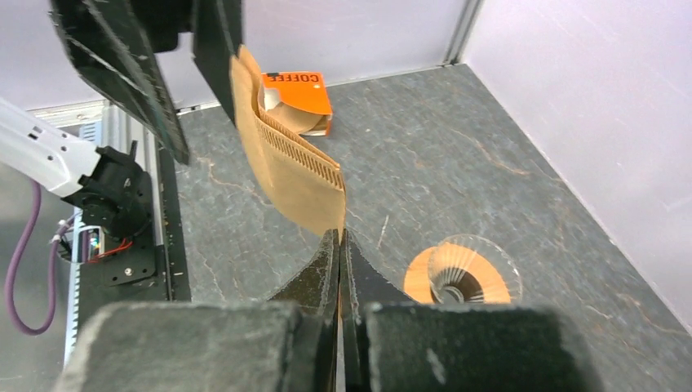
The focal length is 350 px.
please estimate depth for the orange packet marked COFFEE at (x=298, y=96) -> 672 millimetres
The filter at (x=286, y=163) is how far from the camera? -> 146 millimetres
What is the depth value of pixel (x=374, y=98)? -> 778 millimetres
The orange packet marked COFFEE at (x=298, y=96) and the filter at (x=286, y=163): distance? -> 559 millimetres
depth of pixel (x=37, y=244) -> 528 millimetres
Along the viewing direction, how far away is pixel (x=604, y=202)? -> 629 millimetres
Tell me the distance between pixel (x=616, y=278) and pixel (x=604, y=202). -> 134 millimetres
